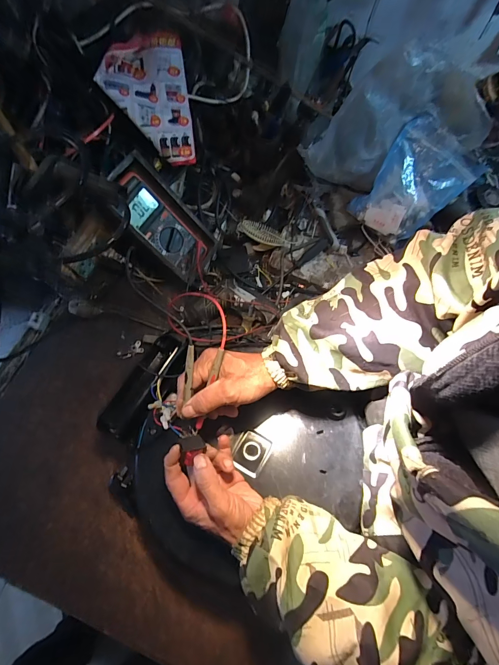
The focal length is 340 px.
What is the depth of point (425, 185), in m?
0.591
